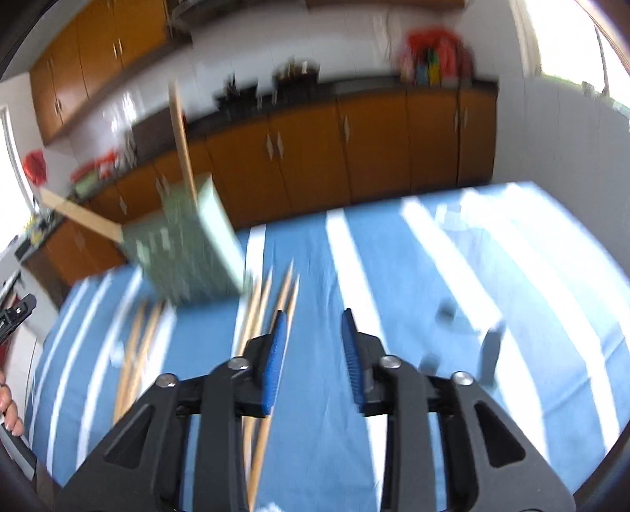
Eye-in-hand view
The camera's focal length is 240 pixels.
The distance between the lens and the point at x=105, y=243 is 1.43 m.
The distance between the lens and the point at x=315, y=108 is 1.14 m.
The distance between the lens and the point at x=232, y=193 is 1.41 m.
